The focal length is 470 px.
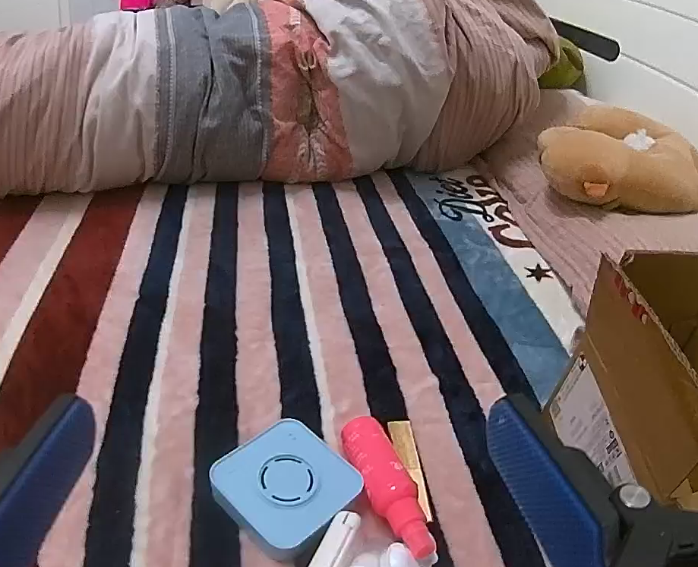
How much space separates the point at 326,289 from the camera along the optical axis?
49.3cm

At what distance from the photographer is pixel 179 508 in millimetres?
275

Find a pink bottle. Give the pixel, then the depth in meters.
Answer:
[383,476], 0.288 meters

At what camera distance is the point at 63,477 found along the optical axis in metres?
0.082

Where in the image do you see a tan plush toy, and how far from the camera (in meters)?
[623, 162], 0.536 meters

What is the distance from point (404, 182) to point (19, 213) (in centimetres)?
58.3

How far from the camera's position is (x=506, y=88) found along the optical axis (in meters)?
0.635

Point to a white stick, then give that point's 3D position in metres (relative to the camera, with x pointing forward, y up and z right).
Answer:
(323, 565), at (0.238, -0.167, -0.010)

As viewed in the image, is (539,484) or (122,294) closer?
(539,484)

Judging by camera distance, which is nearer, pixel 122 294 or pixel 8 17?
pixel 122 294

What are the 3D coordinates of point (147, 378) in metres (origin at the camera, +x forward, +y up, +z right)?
(0.359, -0.082, -0.167)

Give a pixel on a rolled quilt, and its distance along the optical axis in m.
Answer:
(143, 112), 0.512 m

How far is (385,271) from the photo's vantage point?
534 millimetres

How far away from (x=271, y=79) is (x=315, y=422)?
440mm

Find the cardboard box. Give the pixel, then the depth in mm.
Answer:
(674, 378), 205 mm

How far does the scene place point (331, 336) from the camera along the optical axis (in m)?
0.436

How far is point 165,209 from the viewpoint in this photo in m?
0.576

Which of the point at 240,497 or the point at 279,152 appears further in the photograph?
the point at 279,152

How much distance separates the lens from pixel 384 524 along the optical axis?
0.292 m

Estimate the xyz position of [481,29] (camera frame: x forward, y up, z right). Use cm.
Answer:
(59.8, 37.0, 20.8)

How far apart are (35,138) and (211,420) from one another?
0.428 meters

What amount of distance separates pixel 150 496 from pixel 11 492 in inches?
9.97
